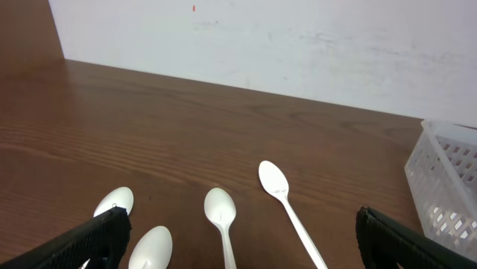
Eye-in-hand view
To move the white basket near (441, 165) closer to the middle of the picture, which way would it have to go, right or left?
left
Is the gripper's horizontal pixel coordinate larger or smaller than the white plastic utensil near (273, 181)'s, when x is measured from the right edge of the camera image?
larger
